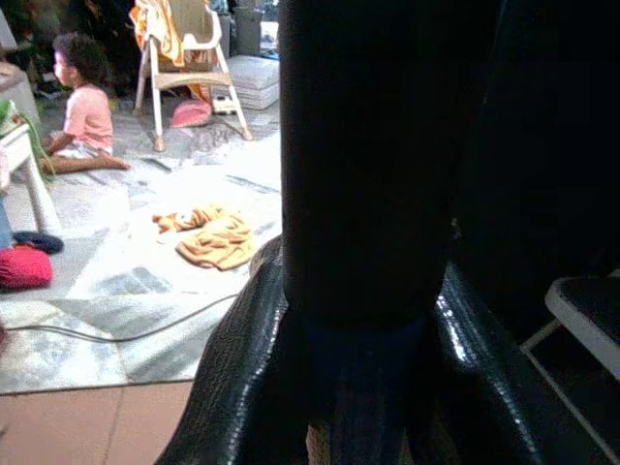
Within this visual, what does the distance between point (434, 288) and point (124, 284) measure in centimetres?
132.3

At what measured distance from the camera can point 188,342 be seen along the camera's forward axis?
3.503 ft

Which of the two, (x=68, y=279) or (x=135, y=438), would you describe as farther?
(x=68, y=279)

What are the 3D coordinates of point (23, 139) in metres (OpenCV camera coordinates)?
(-0.857, -0.260, 1.190)

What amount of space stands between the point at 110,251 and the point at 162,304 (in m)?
0.337

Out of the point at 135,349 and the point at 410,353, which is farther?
the point at 135,349

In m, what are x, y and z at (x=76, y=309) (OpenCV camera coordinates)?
(-0.665, 0.237, 1.128)

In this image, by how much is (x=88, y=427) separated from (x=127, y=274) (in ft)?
1.656

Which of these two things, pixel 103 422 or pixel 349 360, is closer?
pixel 349 360

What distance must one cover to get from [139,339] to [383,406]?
1.131m

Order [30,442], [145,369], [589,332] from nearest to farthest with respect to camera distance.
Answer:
[589,332] < [30,442] < [145,369]

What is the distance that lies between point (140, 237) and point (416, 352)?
1.504m

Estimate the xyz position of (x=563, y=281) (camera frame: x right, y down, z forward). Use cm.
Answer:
(50.0, 10.8, 77.1)

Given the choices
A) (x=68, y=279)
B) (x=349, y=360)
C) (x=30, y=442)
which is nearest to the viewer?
(x=349, y=360)

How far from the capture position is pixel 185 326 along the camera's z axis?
1.111m

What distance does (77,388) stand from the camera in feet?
3.054

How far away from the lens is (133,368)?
3.238 feet

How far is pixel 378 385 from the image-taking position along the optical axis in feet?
0.211

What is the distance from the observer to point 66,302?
1.146 metres

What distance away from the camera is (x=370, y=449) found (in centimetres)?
7.2

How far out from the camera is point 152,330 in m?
1.089

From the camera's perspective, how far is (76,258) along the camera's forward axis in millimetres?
1311

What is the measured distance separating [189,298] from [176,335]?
5.64 inches
